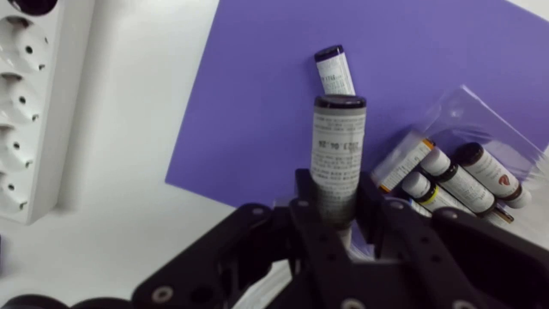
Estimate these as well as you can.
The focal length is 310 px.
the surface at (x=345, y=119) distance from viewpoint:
0.139 m.
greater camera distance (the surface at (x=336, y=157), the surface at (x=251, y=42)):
The surface at (x=251, y=42).
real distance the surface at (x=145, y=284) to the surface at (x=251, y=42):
0.226 m.
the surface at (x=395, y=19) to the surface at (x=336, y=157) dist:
0.178 m.
